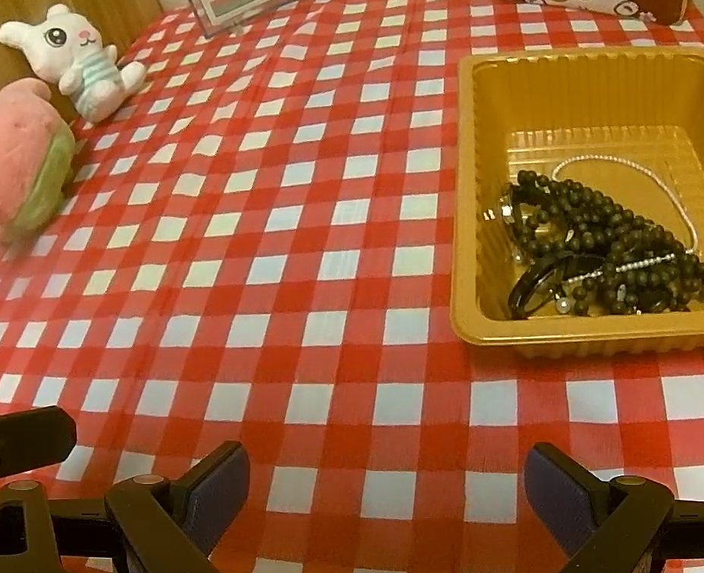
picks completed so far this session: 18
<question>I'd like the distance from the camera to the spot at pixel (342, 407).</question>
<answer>From where the picture was taken, the spot at pixel (342, 407) is about 32 centimetres away.</answer>
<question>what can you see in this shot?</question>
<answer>there's a yellow plastic tray holding dark beads and a pearly strand, plus a white bunny plush and a pink and green plush on a red and white checkered cloth.</answer>
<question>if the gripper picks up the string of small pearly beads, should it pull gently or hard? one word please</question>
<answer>gently</answer>
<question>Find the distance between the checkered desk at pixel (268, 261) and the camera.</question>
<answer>Seen from the camera, the checkered desk at pixel (268, 261) lies at a depth of 42 centimetres.</answer>
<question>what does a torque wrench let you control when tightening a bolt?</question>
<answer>how much torque you apply</answer>
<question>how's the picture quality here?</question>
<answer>it's reasonably bright but a bit soft and grainy, with the fine details somewhat smeared.</answer>
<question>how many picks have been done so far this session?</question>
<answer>18 picks</answer>
